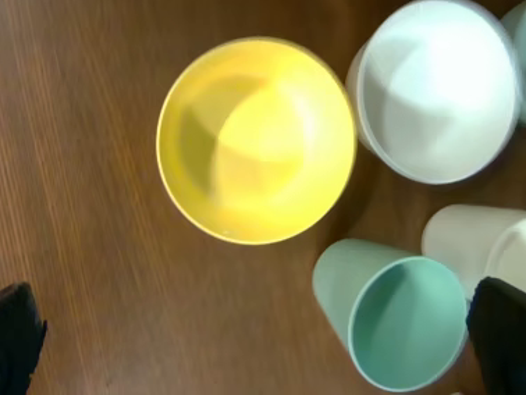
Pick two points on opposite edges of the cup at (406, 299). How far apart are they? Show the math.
Physical size ~ 7.7 cm
Edges: (339, 339), (451, 273)
Size in pixels = sqrt((451 - 339)**2 + (339 - 273)**2) = 130 px
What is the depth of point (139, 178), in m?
0.296
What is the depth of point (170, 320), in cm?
30.5
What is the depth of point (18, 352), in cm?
8.7
